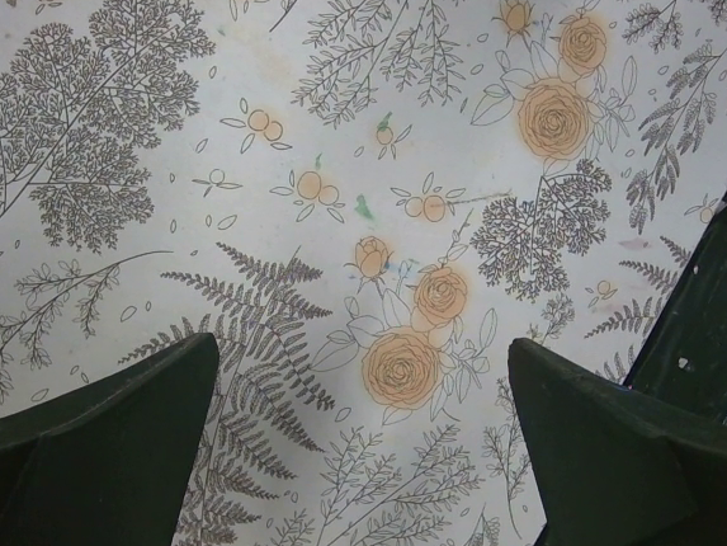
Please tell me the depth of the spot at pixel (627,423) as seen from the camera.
About 85 millimetres
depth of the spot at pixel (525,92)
About 249 millimetres
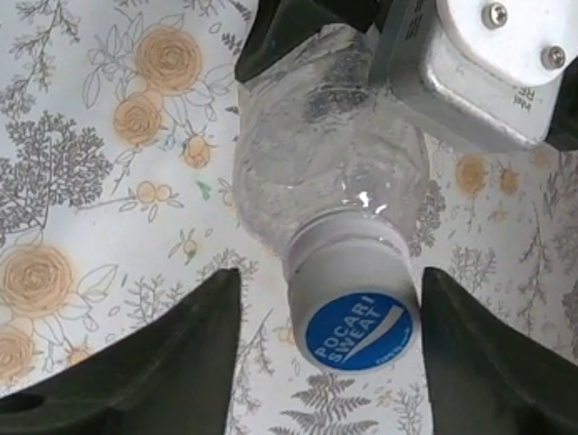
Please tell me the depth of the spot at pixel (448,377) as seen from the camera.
About 111 millimetres
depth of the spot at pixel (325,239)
About 154 millimetres
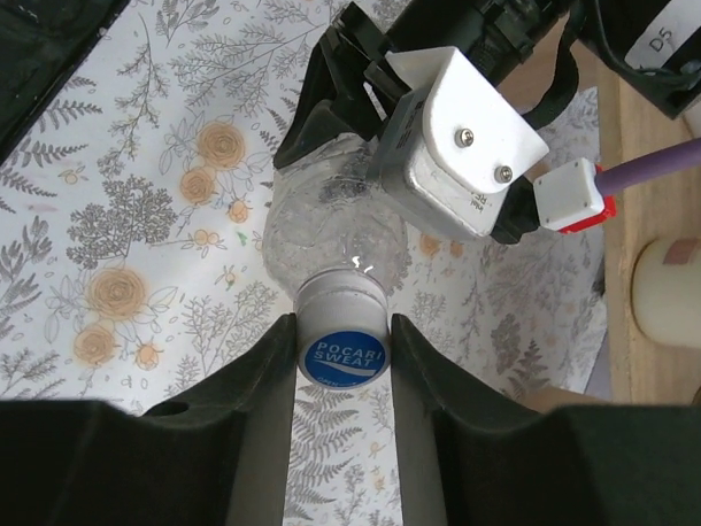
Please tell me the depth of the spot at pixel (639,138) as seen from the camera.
About 313 millimetres
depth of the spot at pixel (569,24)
About 179 millimetres
